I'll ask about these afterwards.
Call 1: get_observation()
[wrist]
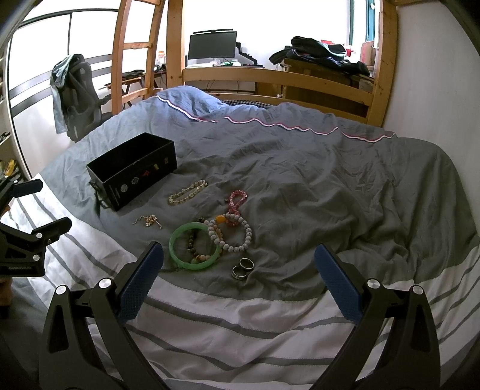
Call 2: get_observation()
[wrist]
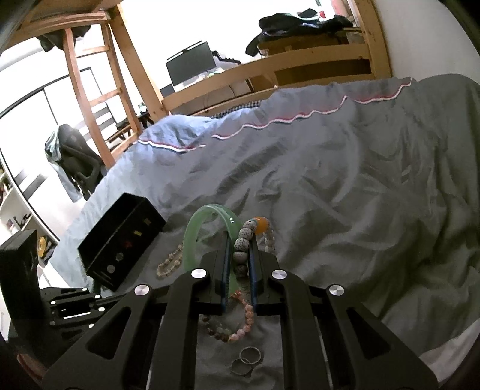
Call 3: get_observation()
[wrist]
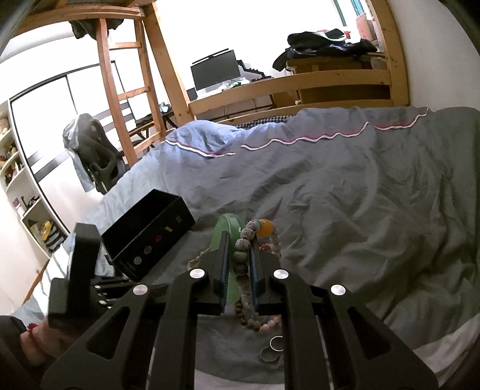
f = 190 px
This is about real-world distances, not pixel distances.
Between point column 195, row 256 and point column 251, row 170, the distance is 22.8 cm.
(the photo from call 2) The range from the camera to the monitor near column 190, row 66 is 152.4 cm.
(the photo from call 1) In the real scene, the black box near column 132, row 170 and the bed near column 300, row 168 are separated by 32.3 cm, point to point.
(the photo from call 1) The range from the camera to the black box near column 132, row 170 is 29.5 cm.
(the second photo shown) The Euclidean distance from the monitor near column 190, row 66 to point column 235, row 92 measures 57.5 cm.
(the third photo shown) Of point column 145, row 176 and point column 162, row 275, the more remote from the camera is point column 145, row 176.
